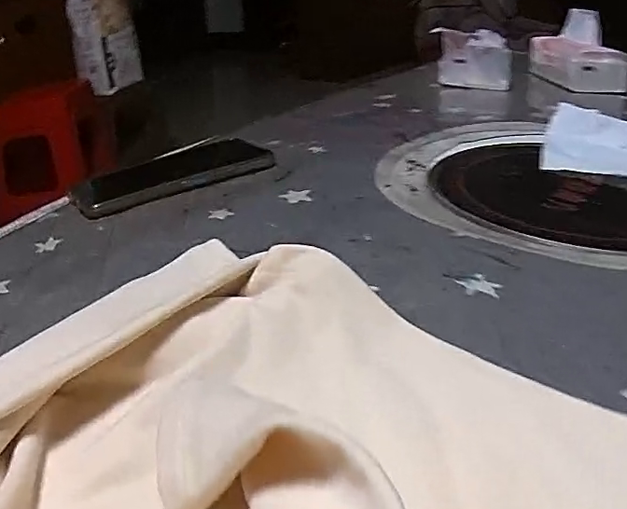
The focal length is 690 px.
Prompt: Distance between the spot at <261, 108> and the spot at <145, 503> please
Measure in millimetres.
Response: Roughly 3338 mm.

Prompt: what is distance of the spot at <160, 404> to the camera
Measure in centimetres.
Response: It's 27.3 cm away.

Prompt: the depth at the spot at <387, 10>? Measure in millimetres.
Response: Maybe 4047 mm.

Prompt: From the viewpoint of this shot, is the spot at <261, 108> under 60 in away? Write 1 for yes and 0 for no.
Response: 0

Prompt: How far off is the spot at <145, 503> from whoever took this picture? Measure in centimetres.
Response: It's about 23.2 cm away.

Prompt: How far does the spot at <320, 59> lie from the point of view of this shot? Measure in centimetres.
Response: The depth is 399.3 cm.

